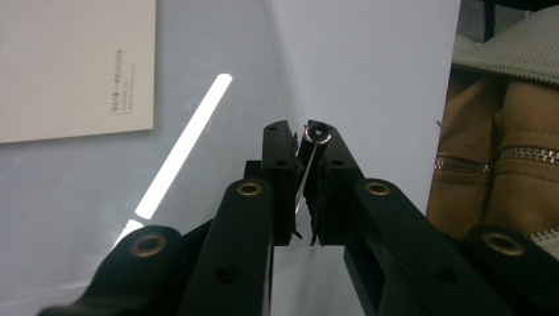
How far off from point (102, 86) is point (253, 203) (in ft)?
0.416

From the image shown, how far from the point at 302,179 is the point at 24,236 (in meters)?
0.115

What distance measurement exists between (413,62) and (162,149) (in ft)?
0.526

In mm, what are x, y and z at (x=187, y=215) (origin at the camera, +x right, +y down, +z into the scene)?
(-40, 25, 125)

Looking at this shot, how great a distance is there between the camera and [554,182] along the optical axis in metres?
0.152

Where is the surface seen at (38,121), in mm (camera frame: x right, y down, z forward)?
(-116, -18, 137)

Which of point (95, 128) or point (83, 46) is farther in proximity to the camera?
point (83, 46)

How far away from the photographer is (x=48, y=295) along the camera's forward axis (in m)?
0.107

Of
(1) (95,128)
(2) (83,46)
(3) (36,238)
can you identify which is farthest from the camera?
(2) (83,46)

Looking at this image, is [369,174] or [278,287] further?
[369,174]

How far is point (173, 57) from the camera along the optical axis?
16.3 centimetres

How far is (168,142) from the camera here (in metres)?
0.139

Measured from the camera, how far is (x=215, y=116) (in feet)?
0.488

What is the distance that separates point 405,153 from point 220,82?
0.352 ft

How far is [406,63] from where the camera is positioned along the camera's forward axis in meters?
0.182

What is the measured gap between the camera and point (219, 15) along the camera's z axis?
0.182 meters

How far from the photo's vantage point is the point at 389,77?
175 millimetres

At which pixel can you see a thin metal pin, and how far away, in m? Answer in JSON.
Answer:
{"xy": [306, 169], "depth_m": 0.094}
